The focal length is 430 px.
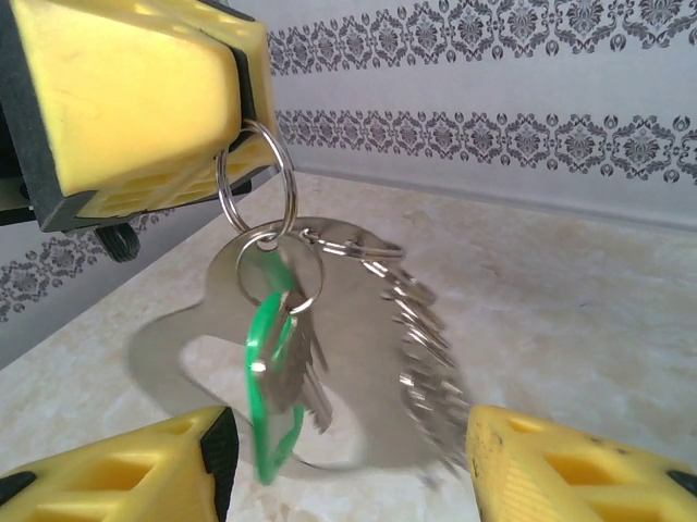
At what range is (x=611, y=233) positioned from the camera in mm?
453

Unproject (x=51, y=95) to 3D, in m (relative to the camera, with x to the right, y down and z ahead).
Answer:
(-0.052, -0.030, 0.074)

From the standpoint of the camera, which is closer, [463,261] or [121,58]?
[121,58]

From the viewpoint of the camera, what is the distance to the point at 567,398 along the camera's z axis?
0.331 metres

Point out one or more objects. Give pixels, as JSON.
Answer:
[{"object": "keyring", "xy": [419, 326]}, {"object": "green key", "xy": [267, 381]}]

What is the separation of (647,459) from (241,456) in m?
0.366

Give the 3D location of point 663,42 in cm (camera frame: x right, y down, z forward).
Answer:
(27.8, -19.7, 37.4)

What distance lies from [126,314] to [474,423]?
0.627 m

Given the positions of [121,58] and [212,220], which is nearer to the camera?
[121,58]

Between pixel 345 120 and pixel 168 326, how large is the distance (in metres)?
0.422

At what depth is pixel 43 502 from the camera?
58 millimetres

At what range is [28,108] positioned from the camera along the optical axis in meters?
0.082

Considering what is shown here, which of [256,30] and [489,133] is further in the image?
[489,133]

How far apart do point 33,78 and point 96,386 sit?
0.527 meters

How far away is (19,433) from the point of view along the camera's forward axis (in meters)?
0.481

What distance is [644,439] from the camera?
29.0 centimetres

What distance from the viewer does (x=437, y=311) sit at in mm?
442

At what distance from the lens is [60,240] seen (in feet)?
2.133
